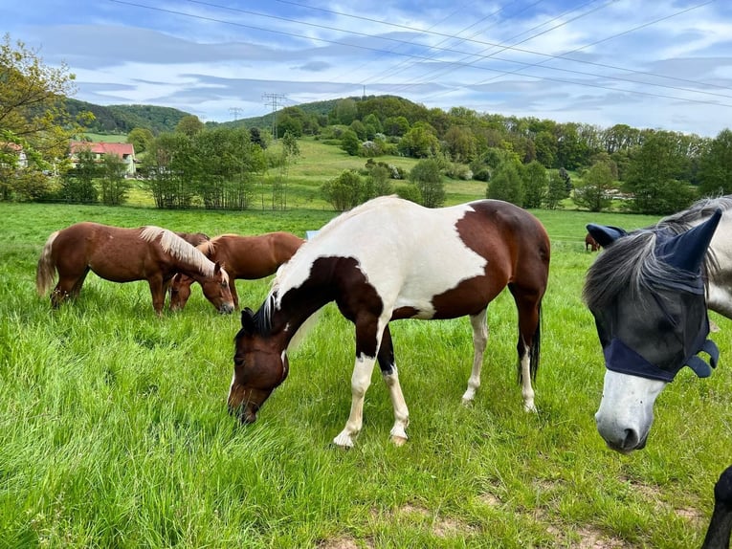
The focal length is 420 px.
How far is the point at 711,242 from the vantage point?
6.24 ft

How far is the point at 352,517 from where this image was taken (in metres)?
2.40

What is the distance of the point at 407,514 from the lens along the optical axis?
251 centimetres

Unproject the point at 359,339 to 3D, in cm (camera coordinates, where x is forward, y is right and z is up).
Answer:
(315, -5, -48)

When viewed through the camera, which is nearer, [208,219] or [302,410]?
[302,410]

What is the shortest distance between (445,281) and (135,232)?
5.14 metres

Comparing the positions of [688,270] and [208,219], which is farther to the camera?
[208,219]

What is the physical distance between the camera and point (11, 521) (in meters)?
1.76

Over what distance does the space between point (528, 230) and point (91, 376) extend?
12.8 ft

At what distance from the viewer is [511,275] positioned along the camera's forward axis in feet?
12.7

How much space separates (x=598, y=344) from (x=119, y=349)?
569cm

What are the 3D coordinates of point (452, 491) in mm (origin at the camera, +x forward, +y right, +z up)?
(2712, 557, -1400)

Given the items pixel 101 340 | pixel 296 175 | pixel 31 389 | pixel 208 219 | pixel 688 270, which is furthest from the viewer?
pixel 296 175

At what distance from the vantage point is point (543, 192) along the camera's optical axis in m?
55.2

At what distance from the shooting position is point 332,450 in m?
3.01

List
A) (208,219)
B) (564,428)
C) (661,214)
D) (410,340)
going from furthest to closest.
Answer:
(661,214) > (208,219) > (410,340) > (564,428)

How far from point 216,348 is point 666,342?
4.22 metres

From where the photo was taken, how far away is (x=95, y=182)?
3718 centimetres

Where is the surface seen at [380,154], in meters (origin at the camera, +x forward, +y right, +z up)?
(77.68, 2.66, 22.23)

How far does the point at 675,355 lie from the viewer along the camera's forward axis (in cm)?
172

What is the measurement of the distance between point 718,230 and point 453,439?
2253 mm

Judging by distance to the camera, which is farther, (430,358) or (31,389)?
(430,358)

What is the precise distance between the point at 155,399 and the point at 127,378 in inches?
20.8
